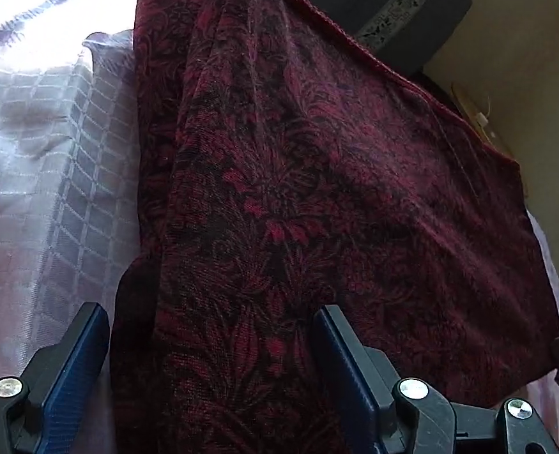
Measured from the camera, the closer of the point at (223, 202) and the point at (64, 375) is the point at (64, 375).
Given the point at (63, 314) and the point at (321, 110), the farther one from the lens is the point at (321, 110).
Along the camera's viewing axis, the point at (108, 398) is 0.105 metres out.
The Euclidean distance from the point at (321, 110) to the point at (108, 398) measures 0.134 metres.
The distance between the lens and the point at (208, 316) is 0.101 metres.
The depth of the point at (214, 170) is 0.114 metres.
